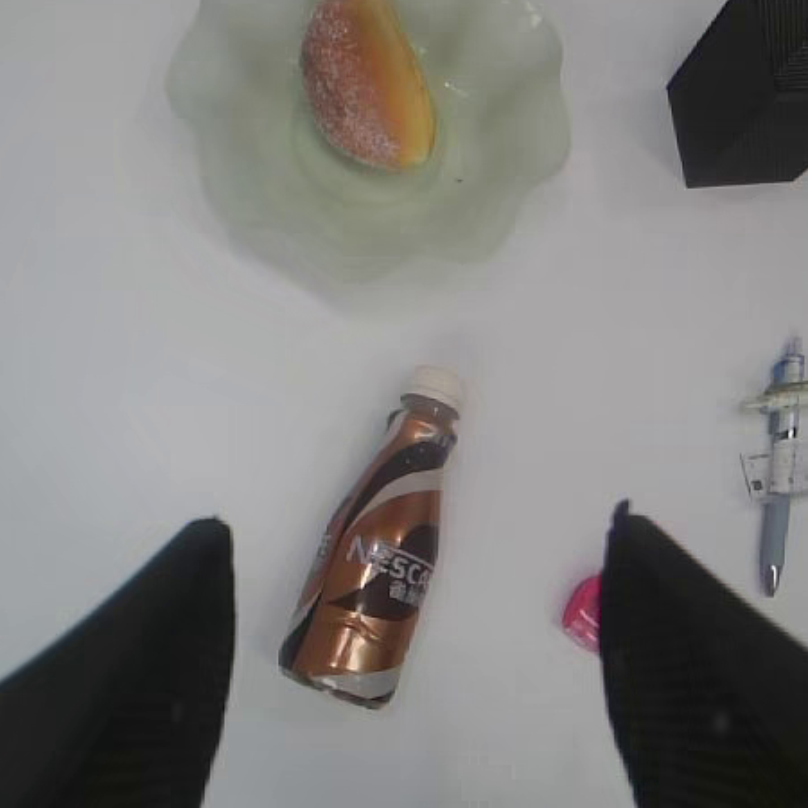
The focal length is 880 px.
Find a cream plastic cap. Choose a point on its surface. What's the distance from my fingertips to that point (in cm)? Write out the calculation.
Where the fingertips would meet: at (419, 580), depth ≈ 12.0 cm
Cream plastic cap: at (439, 385), depth ≈ 45.3 cm
Ahead = object depth - fingertip depth = 45.3 - 12.0 = 33.3 cm
Right of the fingertips ≈ 1.6 cm
Down from the fingertips ≈ -1.2 cm
Distance = √(ahead² + right² + down²) = √(33.3² + 1.6² + (-1.2)²) = 33.4 cm
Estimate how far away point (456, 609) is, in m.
0.47
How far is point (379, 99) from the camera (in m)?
0.47
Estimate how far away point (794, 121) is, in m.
0.47
